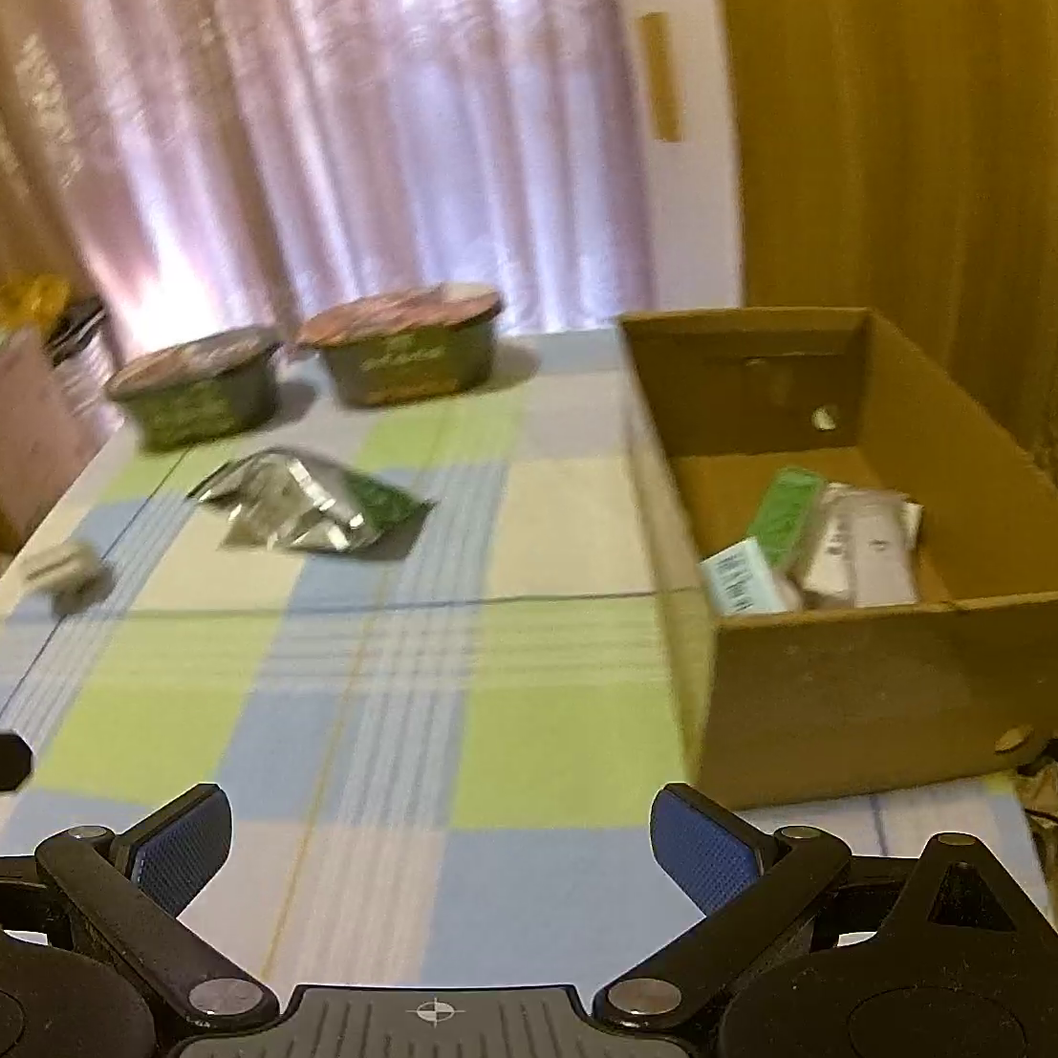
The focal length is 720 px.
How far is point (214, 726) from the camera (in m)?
0.44
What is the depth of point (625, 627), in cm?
43.5
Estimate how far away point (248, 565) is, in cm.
56.0
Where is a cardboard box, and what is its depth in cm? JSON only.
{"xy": [953, 684], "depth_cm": 25.0}
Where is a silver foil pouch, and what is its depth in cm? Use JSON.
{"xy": [284, 499], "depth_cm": 54.1}
